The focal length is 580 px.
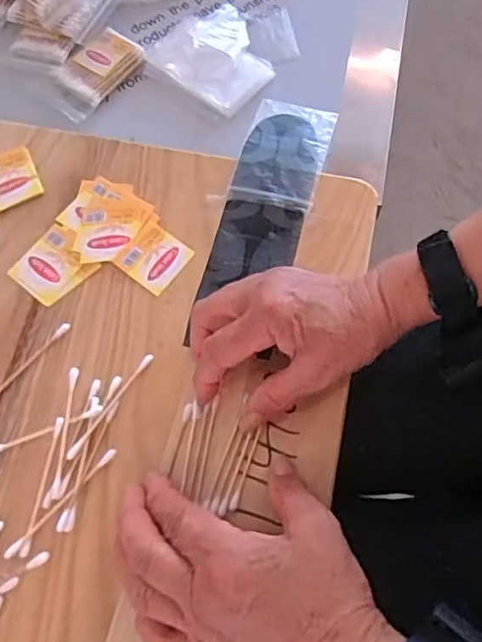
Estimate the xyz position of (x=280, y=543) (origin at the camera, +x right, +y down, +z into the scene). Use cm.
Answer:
(2.4, 10.6, 32.9)

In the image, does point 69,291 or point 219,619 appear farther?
point 69,291

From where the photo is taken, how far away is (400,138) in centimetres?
99.4

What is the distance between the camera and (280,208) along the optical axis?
42.9 cm

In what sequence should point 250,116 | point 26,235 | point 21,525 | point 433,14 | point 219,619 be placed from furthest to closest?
point 433,14, point 250,116, point 26,235, point 21,525, point 219,619

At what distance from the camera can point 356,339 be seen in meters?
0.34

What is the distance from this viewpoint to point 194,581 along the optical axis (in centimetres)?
33.5

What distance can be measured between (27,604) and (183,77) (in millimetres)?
399

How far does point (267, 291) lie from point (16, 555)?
19.7 centimetres

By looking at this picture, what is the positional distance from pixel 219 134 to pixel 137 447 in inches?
10.87

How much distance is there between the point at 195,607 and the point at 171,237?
0.729 ft

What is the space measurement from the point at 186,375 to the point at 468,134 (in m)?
0.82

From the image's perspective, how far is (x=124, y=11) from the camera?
1.797 feet

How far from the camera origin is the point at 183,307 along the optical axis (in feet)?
1.39

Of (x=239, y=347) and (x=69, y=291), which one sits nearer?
(x=239, y=347)

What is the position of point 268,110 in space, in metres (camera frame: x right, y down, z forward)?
(0.022, -0.176, 0.460)

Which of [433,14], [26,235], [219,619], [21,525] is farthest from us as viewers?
[433,14]

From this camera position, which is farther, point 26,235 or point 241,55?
point 241,55

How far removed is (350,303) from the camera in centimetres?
35.1

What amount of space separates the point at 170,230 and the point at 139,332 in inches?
2.94

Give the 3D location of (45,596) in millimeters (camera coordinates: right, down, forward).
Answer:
(-99, 139, 385)

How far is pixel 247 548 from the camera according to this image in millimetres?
326

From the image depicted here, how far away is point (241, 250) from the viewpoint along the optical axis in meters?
0.43
